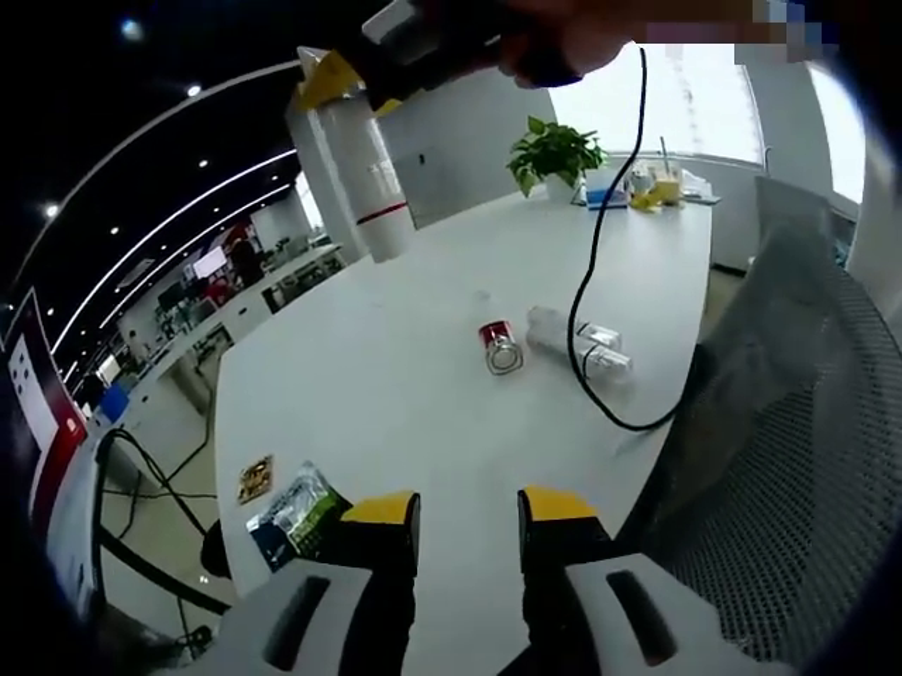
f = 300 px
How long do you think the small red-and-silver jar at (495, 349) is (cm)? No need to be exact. 6 cm
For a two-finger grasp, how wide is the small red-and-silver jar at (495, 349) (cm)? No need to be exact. 4 cm
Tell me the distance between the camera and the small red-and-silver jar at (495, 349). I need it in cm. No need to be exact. 31 cm
